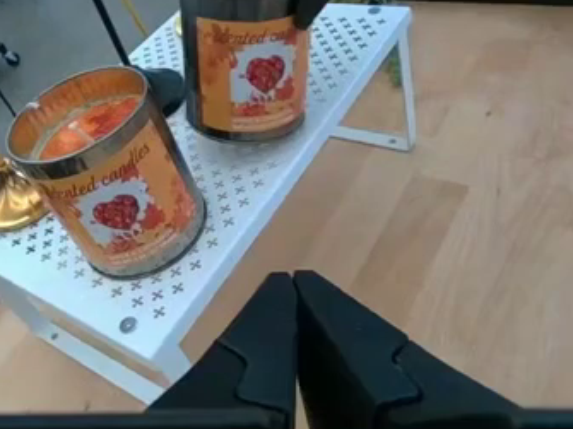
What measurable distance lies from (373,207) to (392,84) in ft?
0.575

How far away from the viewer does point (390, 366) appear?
69mm

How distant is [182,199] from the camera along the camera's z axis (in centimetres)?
28.6

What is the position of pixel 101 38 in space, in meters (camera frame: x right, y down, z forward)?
(-0.994, -0.946, 2.857)

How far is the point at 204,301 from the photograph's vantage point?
28.5cm

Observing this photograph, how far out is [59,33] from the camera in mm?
3020

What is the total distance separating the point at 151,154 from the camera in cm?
25.7

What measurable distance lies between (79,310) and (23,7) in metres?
3.815

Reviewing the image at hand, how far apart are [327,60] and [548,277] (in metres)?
0.217

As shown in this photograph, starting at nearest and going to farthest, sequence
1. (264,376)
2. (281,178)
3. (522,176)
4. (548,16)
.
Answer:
1. (264,376)
2. (281,178)
3. (522,176)
4. (548,16)

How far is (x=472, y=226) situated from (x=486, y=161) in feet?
0.248

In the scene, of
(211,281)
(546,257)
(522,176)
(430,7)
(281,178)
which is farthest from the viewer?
(430,7)

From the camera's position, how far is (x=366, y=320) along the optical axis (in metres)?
0.083

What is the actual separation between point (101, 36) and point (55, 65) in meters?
0.301

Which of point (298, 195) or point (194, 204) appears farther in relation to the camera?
point (298, 195)

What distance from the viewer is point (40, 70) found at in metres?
2.748

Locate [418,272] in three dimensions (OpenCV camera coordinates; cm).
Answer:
(9.7, 4.3, 42.9)

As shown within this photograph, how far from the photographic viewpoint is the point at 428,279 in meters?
0.422

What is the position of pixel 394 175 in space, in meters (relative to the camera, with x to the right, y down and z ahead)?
(0.094, -0.035, 0.503)

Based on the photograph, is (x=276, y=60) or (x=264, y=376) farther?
(x=276, y=60)

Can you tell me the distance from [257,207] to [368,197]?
7.89 inches

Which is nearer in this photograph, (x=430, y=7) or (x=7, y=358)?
(x=7, y=358)

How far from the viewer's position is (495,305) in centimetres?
39.7
